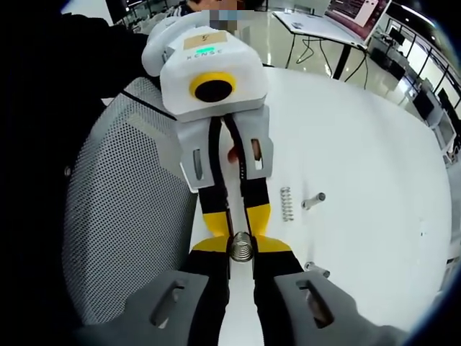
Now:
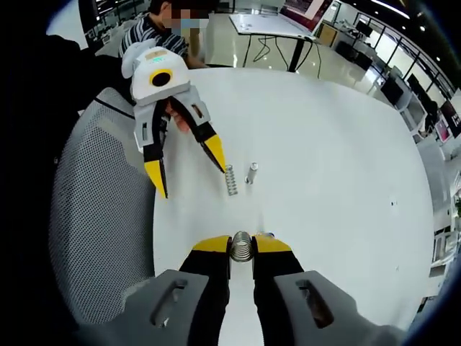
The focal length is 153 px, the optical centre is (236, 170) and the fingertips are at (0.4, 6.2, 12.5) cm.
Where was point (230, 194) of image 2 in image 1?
[285, 220]
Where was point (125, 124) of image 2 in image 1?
[161, 123]
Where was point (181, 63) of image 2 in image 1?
[253, 60]
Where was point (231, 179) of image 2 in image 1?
[288, 203]
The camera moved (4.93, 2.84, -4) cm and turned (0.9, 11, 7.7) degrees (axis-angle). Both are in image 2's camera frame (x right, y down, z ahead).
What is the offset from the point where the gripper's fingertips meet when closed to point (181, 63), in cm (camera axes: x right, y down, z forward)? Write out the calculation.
Match in image 1: (253, 60)
Lens distortion: too large to triangulate
Estimated depth ≈ 13.3 cm
Right of the camera ≈ -6.2 cm
Down from the camera ≈ -12.2 cm
Offset = (right, down, depth) - fingertips = (-6.2, -12.2, 13.3) - (0.4, 6.2, 12.5) = (-6.6, -18.4, 0.8) cm
If I closed now, would that point be between the fingertips? no
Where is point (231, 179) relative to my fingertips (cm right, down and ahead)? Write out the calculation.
Match in image 1: (288, 203)
Lens distortion: too large to triangulate
Estimated depth ≈ 26.4 cm
Right of the camera = (x - centre x) * depth / focal length = (231 - 236) * 26.4 / 153 = -0.9 cm
Down from the camera = (y - centre y) * depth / focal length = (179 - 170) * 26.4 / 153 = 1.6 cm
Offset = (right, down, depth) - fingertips = (-0.9, 1.6, 26.4) - (0.4, 6.2, 12.5) = (-1.3, -4.6, 13.9) cm
If I closed now, would that point be between the fingertips? no
